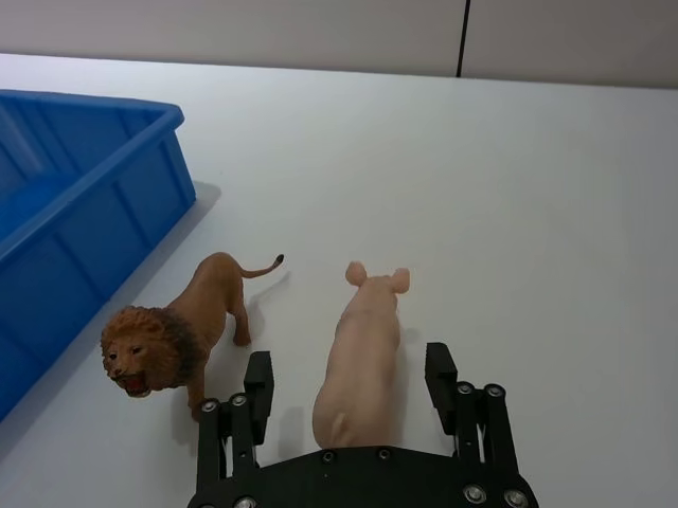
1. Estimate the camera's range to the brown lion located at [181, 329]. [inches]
6.4 inches.
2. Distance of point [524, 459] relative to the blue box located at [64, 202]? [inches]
9.8 inches.
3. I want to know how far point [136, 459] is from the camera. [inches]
7.3 inches.
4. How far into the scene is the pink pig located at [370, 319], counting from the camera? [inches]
7.0 inches.
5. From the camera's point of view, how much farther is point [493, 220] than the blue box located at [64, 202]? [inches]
2.9 inches.
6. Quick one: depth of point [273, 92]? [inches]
17.9 inches.
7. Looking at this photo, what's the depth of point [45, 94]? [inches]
12.2 inches.
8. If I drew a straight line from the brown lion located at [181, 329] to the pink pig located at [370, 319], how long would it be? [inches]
3.0 inches.
